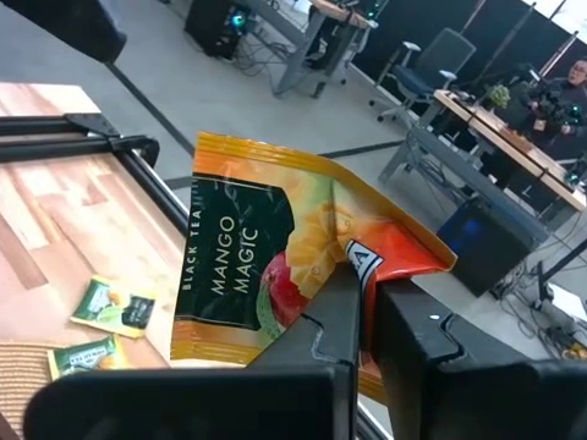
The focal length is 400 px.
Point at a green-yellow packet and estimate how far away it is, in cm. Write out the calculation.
Location: (114, 311)
Opposite edges: (106, 331), (120, 288)
Apparent span = sqrt((120 - 106)^2 + (331 - 288)^2) = 45 px
Real span: about 5.4 cm
Depth = focal length * real span / apparent span = 400 * 5.4 / 45 = 48.0 cm
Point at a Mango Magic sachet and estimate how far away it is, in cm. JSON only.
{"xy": [289, 218], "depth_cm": 10.9}
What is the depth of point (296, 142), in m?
2.989
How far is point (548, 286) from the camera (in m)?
2.999
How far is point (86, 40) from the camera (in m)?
0.122
